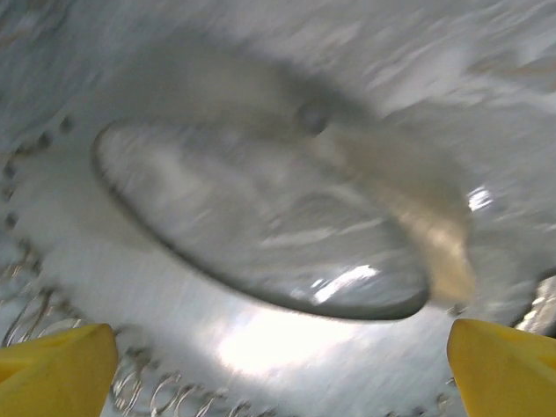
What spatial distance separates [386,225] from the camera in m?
0.106

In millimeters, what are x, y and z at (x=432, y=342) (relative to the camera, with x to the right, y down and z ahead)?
(53, 46, 117)

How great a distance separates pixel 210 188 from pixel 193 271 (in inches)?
1.22

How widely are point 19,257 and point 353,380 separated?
0.132 m

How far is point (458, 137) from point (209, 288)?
92 millimetres

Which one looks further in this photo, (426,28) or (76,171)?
(76,171)

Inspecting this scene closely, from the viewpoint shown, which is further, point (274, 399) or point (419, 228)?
point (274, 399)

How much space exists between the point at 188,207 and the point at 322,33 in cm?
6.5

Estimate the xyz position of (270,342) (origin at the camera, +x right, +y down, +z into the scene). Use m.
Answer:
(-0.003, 0.049, 0.125)

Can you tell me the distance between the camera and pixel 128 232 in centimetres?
11.7

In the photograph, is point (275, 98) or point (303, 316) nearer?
point (275, 98)

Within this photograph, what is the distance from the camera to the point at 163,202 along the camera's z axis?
4.41 inches

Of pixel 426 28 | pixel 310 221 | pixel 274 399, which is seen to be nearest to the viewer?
pixel 426 28

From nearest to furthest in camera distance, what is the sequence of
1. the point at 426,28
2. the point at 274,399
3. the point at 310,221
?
the point at 426,28 → the point at 310,221 → the point at 274,399

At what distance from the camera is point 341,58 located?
0.302 feet

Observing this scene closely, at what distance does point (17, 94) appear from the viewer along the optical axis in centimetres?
10.6

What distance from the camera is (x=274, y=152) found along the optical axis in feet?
0.336

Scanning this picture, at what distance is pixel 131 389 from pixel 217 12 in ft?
0.472

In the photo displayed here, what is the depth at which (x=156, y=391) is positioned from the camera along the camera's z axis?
14.0 cm

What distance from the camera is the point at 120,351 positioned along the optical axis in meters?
0.135

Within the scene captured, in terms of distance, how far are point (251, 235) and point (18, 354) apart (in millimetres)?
65

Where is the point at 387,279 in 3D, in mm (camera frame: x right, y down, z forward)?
(36, 23, 111)

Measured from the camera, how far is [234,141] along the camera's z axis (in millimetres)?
103
